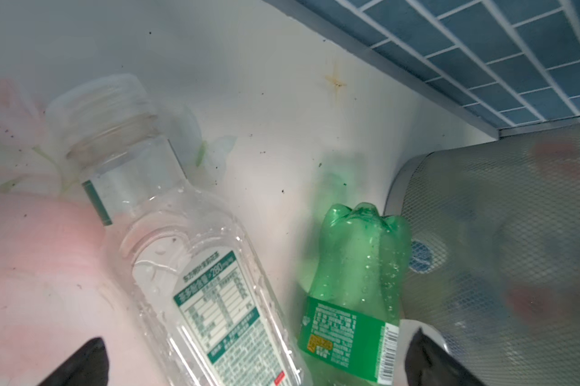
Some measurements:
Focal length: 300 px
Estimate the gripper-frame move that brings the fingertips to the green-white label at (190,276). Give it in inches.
left: 0.9 / up: 0.1 / forward: 1.1
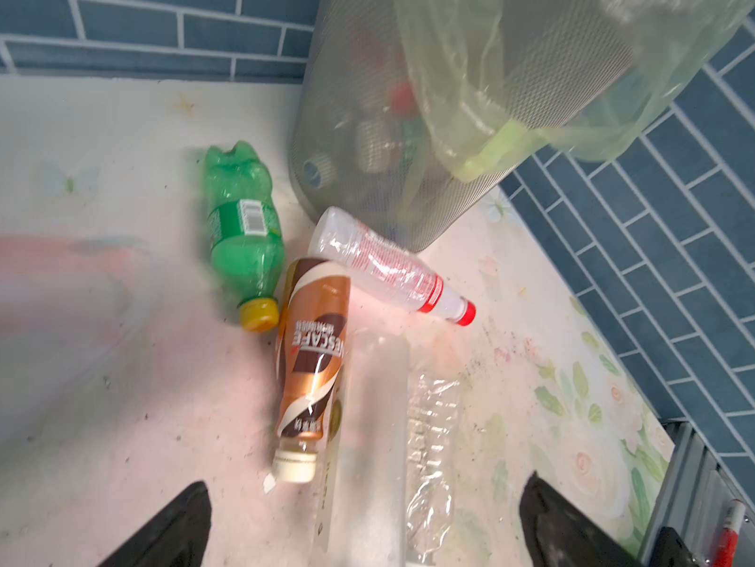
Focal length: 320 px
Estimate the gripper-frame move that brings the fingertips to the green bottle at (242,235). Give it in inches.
left: 3.7 / up: 0.9 / forward: 7.5
